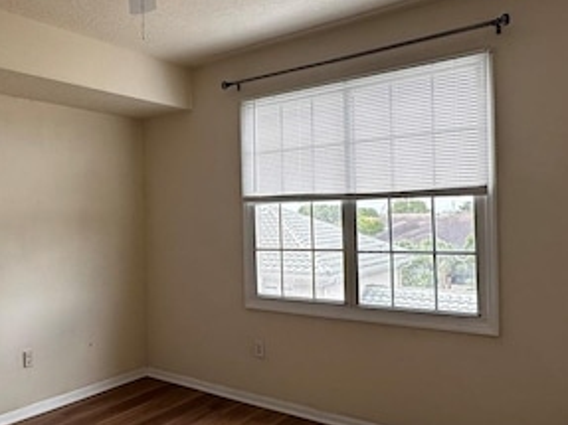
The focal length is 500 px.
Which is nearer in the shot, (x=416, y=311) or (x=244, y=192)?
(x=416, y=311)

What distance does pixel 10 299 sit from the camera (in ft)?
10.3

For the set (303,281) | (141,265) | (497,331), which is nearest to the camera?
(497,331)

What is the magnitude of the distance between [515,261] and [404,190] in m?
0.68

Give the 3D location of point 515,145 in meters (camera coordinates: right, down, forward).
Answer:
(1.14, -0.35, 2.92)

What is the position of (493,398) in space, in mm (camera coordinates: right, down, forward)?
(1067, 1003, 2959)

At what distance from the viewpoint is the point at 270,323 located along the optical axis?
3.66 m

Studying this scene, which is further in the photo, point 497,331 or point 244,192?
point 244,192

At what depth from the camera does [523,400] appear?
114 inches

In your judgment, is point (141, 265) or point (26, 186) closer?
point (26, 186)

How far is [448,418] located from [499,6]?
7.43 ft

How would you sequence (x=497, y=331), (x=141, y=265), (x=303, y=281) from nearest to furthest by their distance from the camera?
(x=497, y=331)
(x=303, y=281)
(x=141, y=265)

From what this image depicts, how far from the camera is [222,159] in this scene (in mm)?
3848

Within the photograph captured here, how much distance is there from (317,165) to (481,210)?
3.36 ft

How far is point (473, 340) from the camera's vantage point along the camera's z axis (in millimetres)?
3009

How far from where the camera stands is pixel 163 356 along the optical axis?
4.18 m

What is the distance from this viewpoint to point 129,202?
411cm

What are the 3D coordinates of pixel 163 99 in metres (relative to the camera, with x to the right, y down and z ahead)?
(-0.95, -0.85, 3.70)

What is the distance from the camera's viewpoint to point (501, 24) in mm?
2906

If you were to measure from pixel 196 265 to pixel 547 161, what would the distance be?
94.5 inches

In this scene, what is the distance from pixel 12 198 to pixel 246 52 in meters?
1.99

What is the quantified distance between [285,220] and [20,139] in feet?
6.48

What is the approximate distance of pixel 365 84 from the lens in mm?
3319
